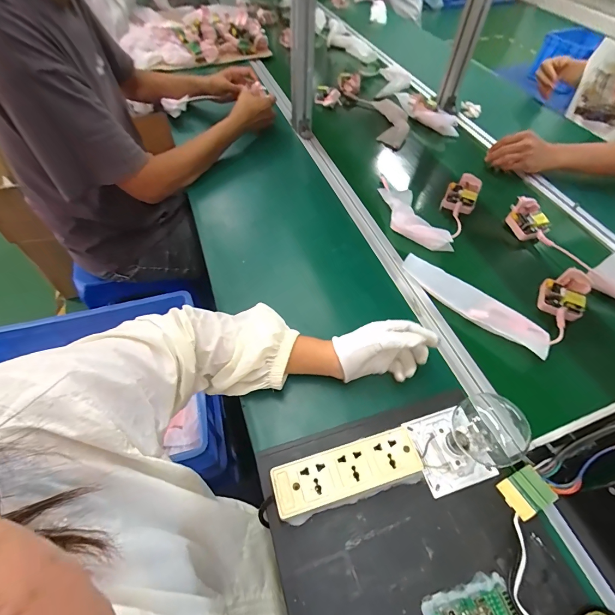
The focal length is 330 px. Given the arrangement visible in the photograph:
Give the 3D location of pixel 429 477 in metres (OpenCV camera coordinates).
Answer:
(0.145, 0.203, 0.397)

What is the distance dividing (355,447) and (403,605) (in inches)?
5.93

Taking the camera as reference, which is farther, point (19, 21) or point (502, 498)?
point (19, 21)

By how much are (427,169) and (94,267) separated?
1.01 meters

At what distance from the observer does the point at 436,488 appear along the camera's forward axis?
0.39 m

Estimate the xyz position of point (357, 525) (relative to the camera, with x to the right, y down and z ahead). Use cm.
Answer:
(5.5, 24.2, 37.0)

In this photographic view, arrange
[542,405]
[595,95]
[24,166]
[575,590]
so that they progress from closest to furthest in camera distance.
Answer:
1. [575,590]
2. [542,405]
3. [24,166]
4. [595,95]

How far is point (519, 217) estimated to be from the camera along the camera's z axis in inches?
26.15

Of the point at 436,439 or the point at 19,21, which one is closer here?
the point at 436,439

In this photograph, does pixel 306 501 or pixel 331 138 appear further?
pixel 331 138

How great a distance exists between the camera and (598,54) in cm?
98.9

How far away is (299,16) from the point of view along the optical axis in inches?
25.86

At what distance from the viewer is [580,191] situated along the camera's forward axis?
2.887 ft

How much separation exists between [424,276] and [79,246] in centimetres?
81.5

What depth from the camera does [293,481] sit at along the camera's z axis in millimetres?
370

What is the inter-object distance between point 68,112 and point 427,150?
2.999ft

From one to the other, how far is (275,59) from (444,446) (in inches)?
53.15

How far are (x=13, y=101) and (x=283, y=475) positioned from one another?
70.9 centimetres

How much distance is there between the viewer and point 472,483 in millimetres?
395

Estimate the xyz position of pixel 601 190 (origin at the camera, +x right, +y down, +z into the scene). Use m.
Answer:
(0.796, -0.318, 0.902)

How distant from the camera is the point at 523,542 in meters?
0.36

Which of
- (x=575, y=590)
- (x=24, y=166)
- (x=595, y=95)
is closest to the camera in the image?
(x=575, y=590)

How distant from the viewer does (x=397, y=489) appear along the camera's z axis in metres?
0.39
